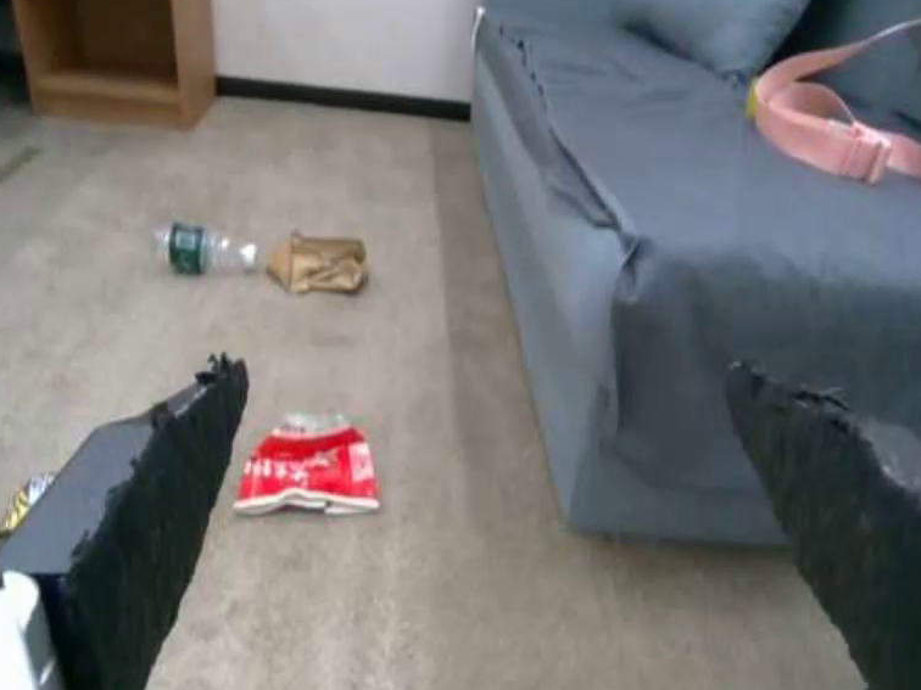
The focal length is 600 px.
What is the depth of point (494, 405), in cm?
91.2
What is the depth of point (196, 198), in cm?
131.6
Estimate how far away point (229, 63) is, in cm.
185.9
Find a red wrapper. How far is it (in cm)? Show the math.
Position in the image: (310, 470)
Edge pixels: (245, 464), (373, 464)
Size in the image = 373 - 245 = 128 px
True size ≈ 15.6 cm
Depth = focal length × true size / size in the image = 600 × 15.6 / 128 = 73.1 cm
